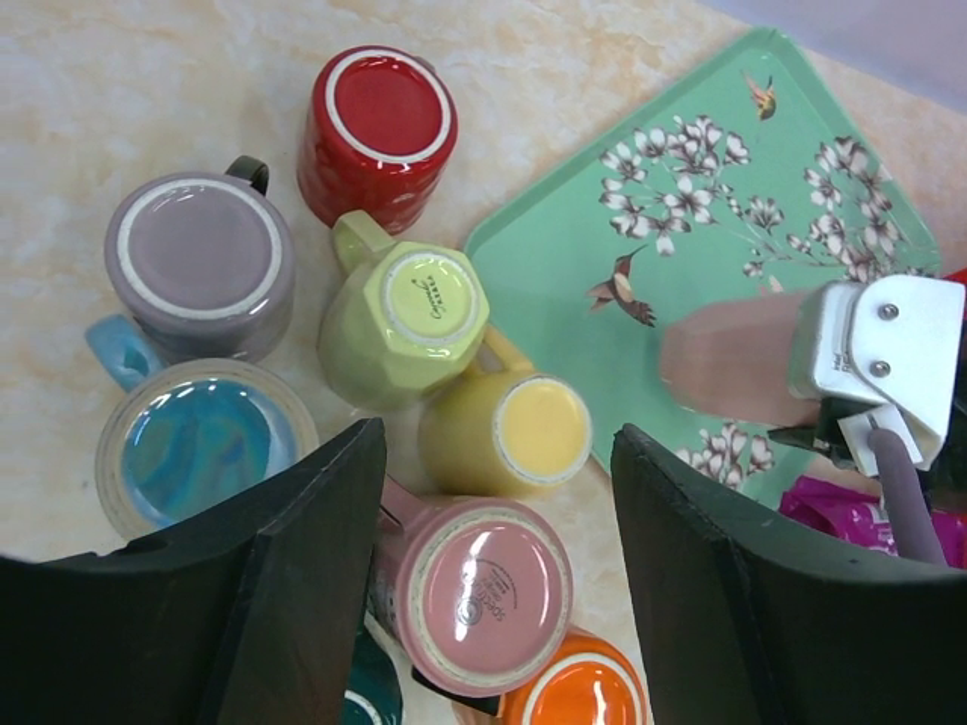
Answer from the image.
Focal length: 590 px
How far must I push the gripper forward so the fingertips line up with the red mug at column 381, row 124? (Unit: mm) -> around 225 millimeters
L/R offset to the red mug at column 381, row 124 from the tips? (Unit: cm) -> left: 6.3 centimeters
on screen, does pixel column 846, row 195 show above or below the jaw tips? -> above
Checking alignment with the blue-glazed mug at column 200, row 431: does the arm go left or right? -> left
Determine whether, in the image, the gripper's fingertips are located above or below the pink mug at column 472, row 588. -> above
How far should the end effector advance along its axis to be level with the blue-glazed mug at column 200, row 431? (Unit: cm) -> around 4.9 centimeters
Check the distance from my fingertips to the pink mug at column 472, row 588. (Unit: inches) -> around 5.4 inches
